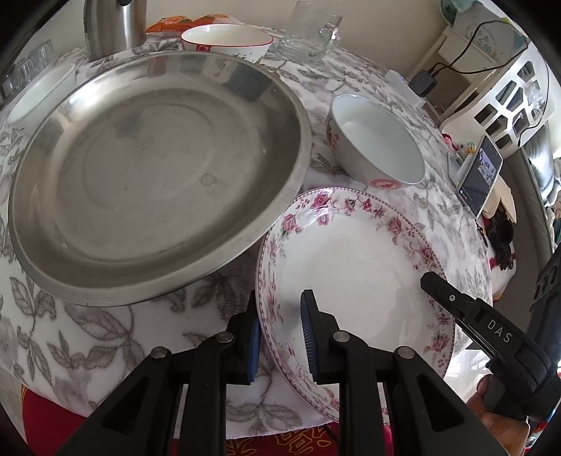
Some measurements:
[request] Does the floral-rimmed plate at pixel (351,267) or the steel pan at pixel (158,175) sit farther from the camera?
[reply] The floral-rimmed plate.
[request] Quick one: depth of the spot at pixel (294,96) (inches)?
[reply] 5.5 in.
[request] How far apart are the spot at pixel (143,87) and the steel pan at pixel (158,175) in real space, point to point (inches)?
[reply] 4.5 in.
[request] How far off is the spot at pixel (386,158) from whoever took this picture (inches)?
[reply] 8.0 in.
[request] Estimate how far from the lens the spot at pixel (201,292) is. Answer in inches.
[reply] 5.2 in.
